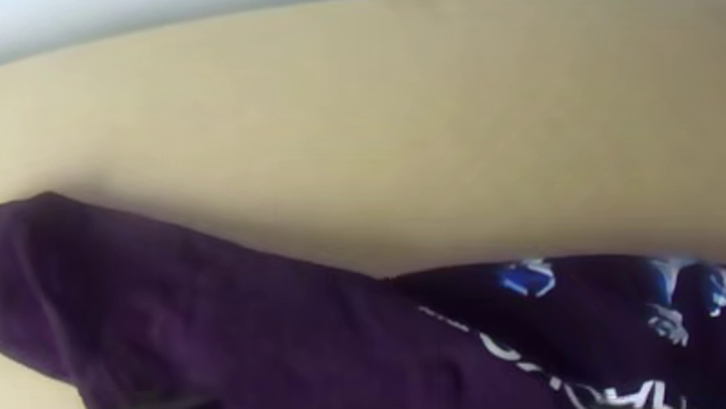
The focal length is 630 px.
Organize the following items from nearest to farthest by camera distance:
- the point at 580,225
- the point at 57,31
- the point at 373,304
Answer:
the point at 373,304, the point at 580,225, the point at 57,31

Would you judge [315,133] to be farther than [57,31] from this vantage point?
No

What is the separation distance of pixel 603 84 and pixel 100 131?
0.369m

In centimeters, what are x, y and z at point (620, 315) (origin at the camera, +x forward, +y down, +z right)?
(28.1, 5.3, 12.4)

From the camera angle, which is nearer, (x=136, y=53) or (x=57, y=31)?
(x=136, y=53)

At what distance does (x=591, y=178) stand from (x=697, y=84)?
0.164 metres

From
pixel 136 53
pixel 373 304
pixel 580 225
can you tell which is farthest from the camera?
pixel 136 53

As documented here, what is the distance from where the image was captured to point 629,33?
488 millimetres

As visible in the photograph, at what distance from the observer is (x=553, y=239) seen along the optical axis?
1.209 ft

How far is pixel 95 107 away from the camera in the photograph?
416 millimetres

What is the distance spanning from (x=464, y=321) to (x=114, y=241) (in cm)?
19.2

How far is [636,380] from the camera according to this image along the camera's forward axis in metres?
0.251

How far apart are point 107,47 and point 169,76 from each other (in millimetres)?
69

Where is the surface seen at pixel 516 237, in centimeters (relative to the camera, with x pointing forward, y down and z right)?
(36.9, 2.0, 9.3)

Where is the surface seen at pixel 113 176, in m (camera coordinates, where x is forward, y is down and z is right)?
(0.383, -0.020, -0.162)

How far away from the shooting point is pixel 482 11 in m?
0.487

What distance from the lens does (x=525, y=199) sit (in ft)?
1.262

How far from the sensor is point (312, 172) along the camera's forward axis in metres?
0.389

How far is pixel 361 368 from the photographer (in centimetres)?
26.3

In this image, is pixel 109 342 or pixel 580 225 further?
pixel 580 225

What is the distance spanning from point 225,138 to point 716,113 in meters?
0.376

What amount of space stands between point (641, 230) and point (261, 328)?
0.249 meters

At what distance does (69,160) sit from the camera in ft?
1.280
